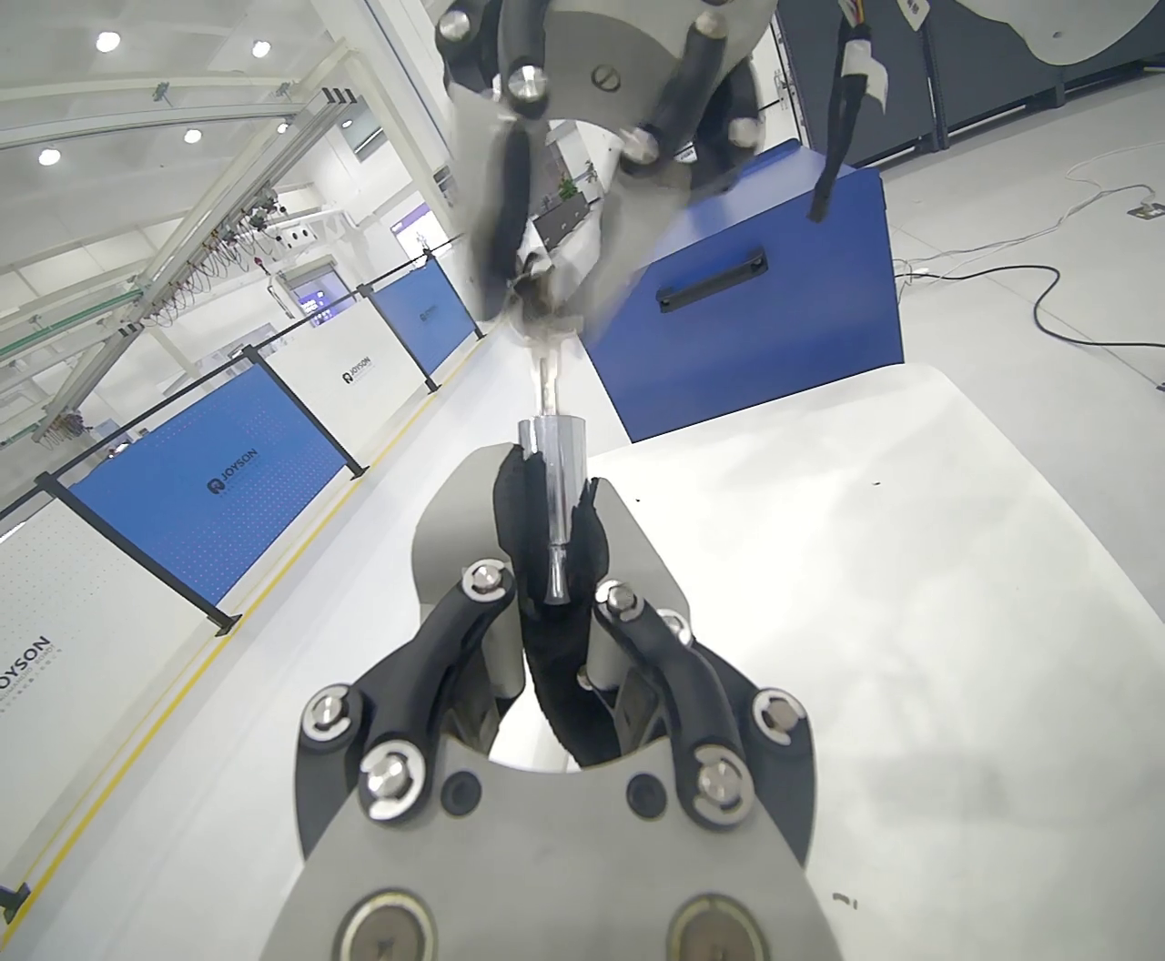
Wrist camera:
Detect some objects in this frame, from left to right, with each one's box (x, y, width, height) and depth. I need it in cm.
1. blue barrier panel: [71, 367, 273, 236]; 258.3 cm
2. white barrier panel: [268, 299, 155, 157]; 377.1 cm
3. blue barrier panel: [371, 260, 101, 116]; 475.8 cm
4. blue box: [586, 141, 317, 299]; 56.9 cm

